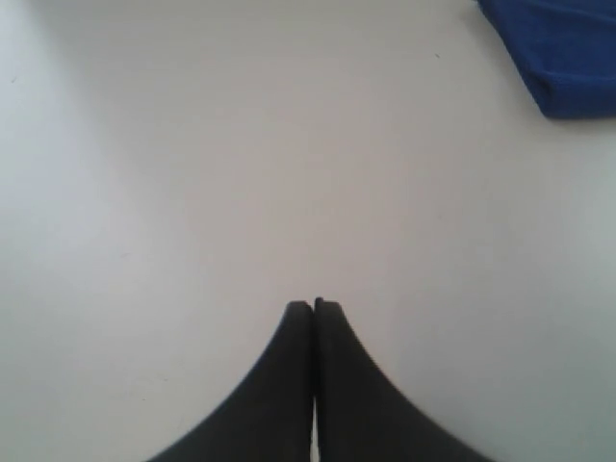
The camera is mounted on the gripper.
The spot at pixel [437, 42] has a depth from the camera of 0.41 m.
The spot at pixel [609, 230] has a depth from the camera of 0.26 m.
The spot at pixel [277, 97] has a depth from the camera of 0.38 m.
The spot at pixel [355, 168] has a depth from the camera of 0.31 m.
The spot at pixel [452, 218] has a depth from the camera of 0.27 m.
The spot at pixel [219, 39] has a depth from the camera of 0.45 m.
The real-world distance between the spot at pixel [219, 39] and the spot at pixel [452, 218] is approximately 0.29 m.
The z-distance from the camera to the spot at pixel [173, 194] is 0.31 m.
